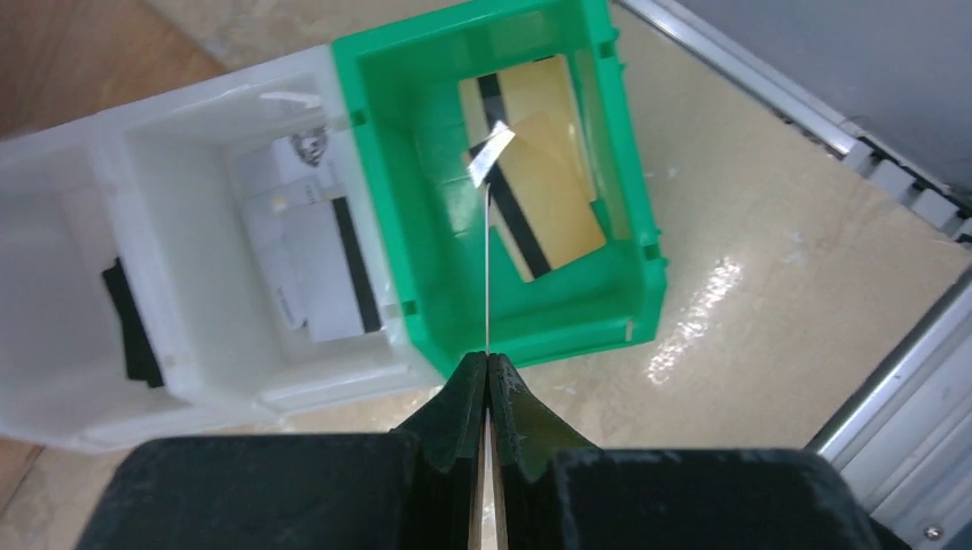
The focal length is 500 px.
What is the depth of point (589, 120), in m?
0.27
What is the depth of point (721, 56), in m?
0.29
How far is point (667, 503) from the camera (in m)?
0.03
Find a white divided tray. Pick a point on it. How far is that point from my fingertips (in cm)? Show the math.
Where the fingertips would meet: pixel (488, 370), depth ≈ 14.8 cm
White divided tray: pixel (119, 183), depth ≈ 23.5 cm
Forward = object depth - fingertip depth = 23.5 - 14.8 = 8.7 cm
Right of the fingertips ≈ -17.8 cm
Down from the fingertips ≈ -7.3 cm
Total distance = sqrt(forward^2 + right^2 + down^2) = sqrt(8.7^2 + (-17.8)^2 + (-7.3)^2) = 21.1 cm
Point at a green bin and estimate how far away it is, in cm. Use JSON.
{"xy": [585, 309], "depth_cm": 28.3}
